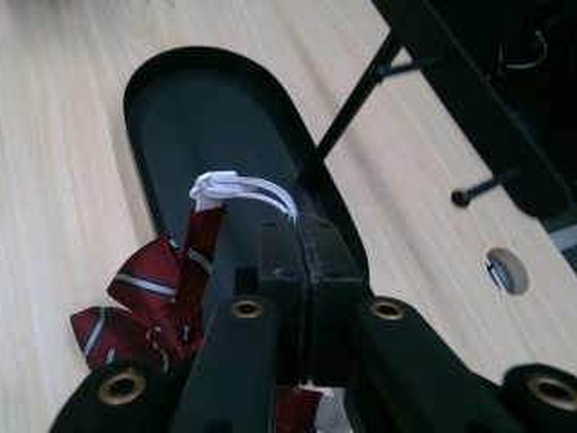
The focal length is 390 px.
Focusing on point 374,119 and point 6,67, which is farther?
point 374,119

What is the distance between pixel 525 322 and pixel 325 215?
21.3 cm

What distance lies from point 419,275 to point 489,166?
18.8cm

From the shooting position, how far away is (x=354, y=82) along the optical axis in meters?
0.460

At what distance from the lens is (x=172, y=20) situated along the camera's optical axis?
1.364 feet

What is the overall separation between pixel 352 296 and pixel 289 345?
1.6 centimetres

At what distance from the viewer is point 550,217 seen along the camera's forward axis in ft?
0.599

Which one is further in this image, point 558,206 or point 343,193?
point 343,193

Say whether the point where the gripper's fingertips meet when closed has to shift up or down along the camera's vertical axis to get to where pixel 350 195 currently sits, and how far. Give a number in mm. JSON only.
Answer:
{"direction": "up", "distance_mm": 26}

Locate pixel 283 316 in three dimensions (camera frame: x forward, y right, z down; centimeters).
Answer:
(7.7, -0.1, 2.0)

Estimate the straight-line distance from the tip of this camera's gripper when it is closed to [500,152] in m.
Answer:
0.132

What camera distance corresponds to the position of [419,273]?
1.209 feet

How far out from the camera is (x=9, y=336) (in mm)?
238

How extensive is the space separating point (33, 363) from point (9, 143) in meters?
0.176

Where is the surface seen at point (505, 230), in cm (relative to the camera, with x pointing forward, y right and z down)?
(43.0, 22.6, 1.4)

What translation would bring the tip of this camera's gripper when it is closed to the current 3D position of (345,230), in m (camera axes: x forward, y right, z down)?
(0.227, 0.049, 0.005)

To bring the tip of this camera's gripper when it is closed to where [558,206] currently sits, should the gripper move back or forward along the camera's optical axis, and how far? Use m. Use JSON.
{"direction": "forward", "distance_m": 0.066}

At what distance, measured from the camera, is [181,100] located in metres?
0.366

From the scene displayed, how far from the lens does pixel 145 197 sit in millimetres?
293

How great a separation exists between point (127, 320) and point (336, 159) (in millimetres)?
248

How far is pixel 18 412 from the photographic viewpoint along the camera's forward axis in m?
0.223

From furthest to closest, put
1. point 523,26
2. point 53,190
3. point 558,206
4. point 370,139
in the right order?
1. point 523,26
2. point 370,139
3. point 53,190
4. point 558,206

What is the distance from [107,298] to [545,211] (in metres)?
0.264

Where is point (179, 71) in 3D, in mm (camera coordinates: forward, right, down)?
(375, -107, -142)

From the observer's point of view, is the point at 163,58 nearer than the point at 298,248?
No

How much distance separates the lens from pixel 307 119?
409 mm

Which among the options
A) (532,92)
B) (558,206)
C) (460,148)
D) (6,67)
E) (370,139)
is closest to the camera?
(558,206)
